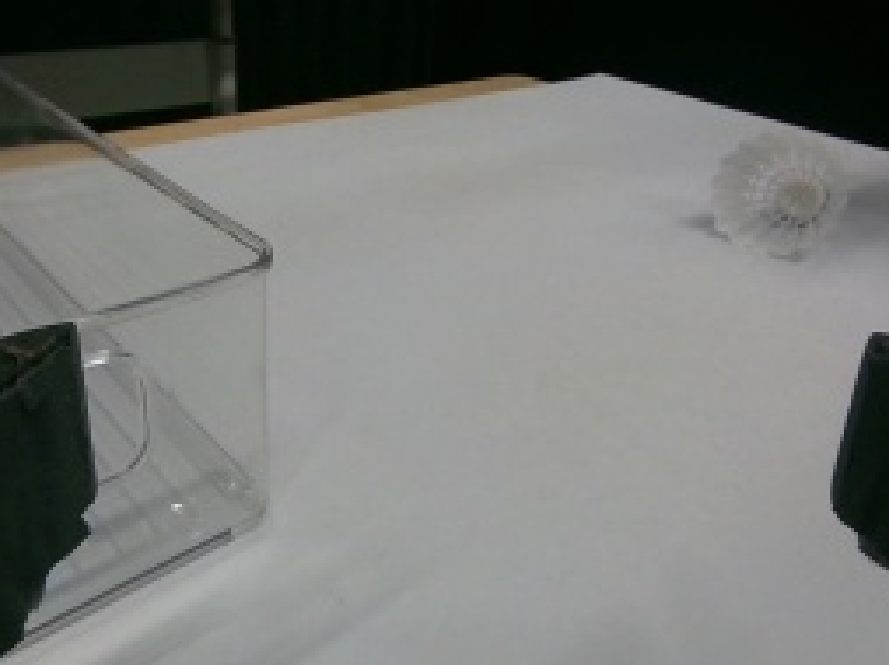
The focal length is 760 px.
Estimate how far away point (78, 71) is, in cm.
128.5
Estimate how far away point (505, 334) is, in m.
0.30
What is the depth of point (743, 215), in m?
0.40
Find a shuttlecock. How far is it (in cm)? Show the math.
Location: (782, 194)
Edges: (720, 170), (834, 216)
Span in the image = √((834 - 720)² + (216 - 170)²) = 123 px
Actual span ≈ 6.1 cm
Distance = focal length · actual span / span in the image = 760 · 6.1 / 123 = 37.7 cm
